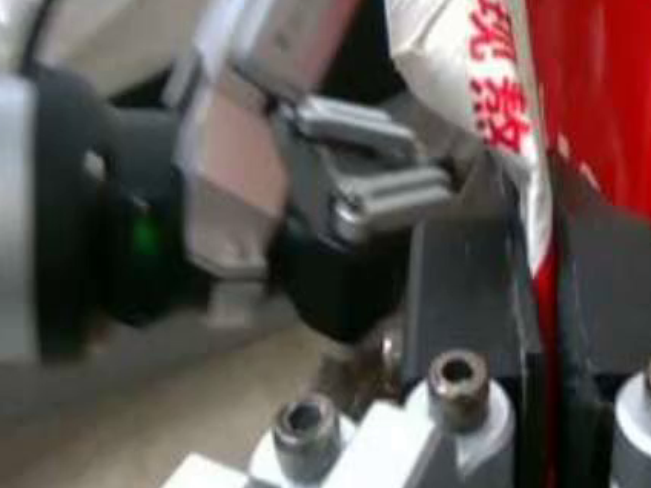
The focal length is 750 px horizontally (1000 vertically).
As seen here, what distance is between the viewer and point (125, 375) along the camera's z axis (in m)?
1.053

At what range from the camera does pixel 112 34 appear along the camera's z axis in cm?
82.6

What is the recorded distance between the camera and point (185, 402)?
3.324 feet

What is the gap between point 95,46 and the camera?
829 millimetres

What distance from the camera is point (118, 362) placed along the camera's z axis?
1.041m

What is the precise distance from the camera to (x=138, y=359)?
104.7 cm

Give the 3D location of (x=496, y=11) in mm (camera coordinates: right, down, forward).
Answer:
(26, -27, 112)

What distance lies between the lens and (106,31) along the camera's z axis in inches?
32.39

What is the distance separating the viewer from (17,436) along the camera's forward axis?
109.2cm

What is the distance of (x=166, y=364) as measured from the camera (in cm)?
105.8
